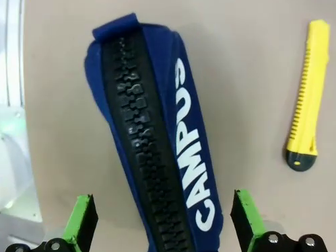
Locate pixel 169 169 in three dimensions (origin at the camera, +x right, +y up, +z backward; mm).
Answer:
(1, -24, -136)

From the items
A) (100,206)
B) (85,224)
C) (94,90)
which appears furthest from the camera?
(100,206)

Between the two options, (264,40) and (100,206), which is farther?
(100,206)

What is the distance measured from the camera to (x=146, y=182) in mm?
135

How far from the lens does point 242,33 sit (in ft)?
0.66

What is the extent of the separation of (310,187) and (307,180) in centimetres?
1.1

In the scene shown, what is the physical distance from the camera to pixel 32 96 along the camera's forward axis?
0.732 feet

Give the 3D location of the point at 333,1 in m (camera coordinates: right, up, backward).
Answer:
(0.166, 0.125, -0.183)

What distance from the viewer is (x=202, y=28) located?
201 millimetres

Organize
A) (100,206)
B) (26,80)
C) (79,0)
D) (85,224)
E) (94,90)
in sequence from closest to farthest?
1. (85,224)
2. (94,90)
3. (79,0)
4. (26,80)
5. (100,206)

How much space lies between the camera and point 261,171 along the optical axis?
23.3 centimetres

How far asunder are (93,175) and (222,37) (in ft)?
0.60

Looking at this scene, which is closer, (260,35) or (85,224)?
(85,224)

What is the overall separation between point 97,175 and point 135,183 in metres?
0.12

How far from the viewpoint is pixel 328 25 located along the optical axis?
7.27 inches

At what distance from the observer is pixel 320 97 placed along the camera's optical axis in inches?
7.87

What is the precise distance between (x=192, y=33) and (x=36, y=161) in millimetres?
209

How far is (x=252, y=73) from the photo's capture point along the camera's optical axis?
0.685ft

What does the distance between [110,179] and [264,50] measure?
0.636 ft

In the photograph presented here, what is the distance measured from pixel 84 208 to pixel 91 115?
0.398 feet

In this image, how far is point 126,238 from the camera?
26.4cm

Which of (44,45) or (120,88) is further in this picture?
(44,45)

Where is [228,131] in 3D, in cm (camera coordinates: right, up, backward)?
(5.6, -0.5, -22.4)
